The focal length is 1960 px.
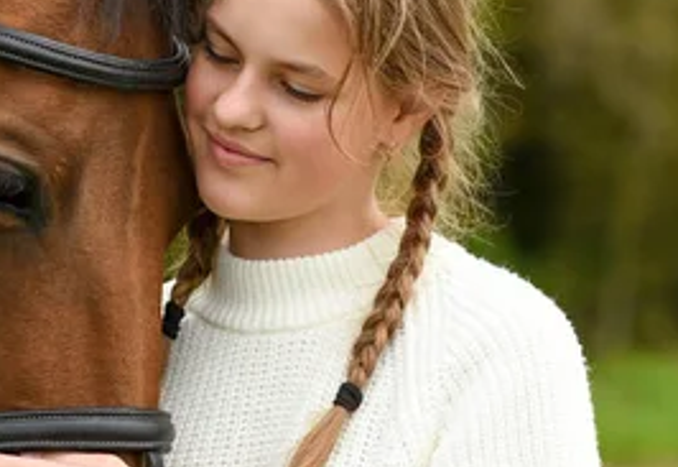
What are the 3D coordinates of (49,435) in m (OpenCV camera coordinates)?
(-0.32, 0.22, 2.12)

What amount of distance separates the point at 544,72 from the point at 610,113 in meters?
1.29

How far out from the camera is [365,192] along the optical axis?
2488mm

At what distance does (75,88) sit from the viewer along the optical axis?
2199 millimetres

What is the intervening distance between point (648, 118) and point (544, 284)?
220cm

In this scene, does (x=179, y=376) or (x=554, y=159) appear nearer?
(x=179, y=376)

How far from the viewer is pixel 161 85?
226 centimetres

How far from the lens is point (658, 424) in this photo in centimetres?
1553

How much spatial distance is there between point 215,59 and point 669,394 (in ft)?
49.1

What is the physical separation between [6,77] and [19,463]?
438 mm

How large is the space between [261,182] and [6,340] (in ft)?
1.21

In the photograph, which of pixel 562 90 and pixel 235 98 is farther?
pixel 562 90

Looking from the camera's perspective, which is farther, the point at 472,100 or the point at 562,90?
the point at 562,90

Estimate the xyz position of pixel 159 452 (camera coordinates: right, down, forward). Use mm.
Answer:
(-202, 247, 2197)

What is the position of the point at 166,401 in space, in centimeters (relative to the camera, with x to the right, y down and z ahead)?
(-22, 21, 246)

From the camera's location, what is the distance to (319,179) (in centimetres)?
238

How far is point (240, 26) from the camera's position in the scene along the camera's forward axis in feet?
7.60

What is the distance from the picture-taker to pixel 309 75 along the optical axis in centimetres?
234

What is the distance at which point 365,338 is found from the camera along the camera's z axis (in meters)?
2.37

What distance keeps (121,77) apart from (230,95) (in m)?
0.14

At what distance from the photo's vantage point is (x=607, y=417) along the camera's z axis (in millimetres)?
15847
